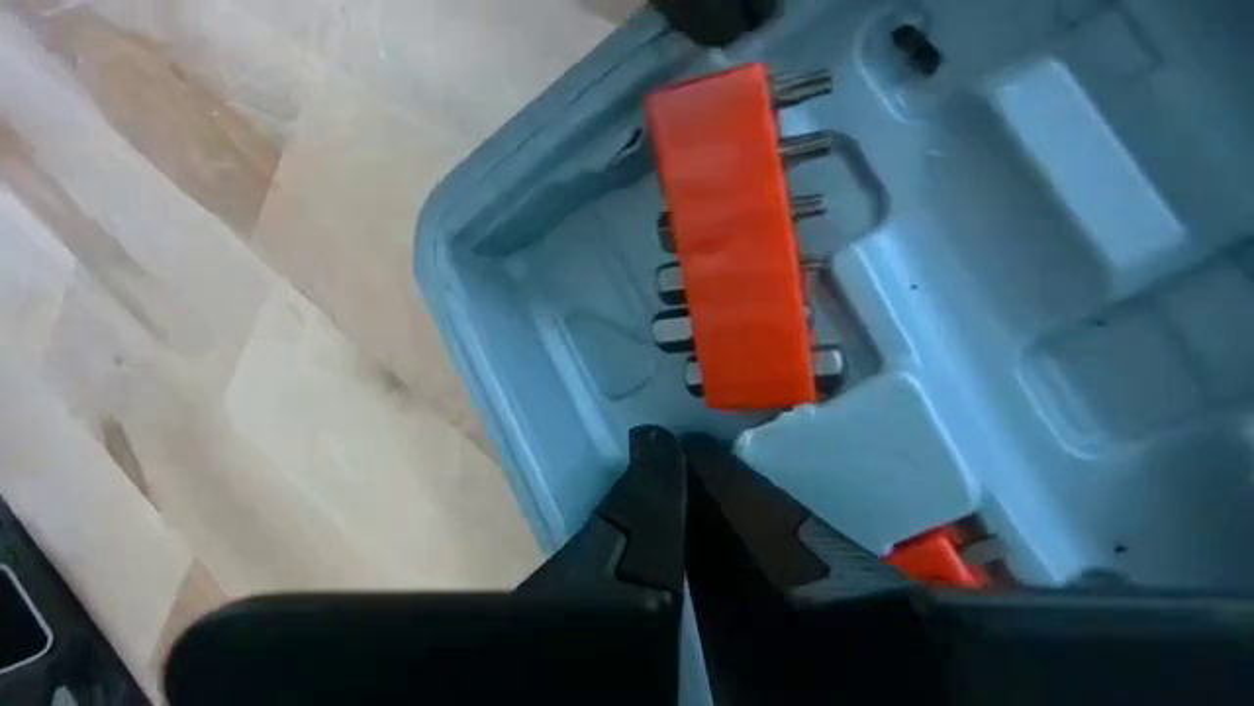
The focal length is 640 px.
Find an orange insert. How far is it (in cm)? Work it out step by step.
Position in the image: (712, 114)
Endpoints: (703, 78), (766, 407)
Size in pixels = √((766 - 703)² + (407 - 78)²) = 335 px
Physical size ≈ 4.8 cm
Distance from the camera = focal length · physical size / size in pixels = 640 · 4.8 / 335 = 9.2 cm
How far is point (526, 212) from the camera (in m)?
0.114
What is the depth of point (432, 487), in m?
0.145
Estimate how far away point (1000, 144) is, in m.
0.092
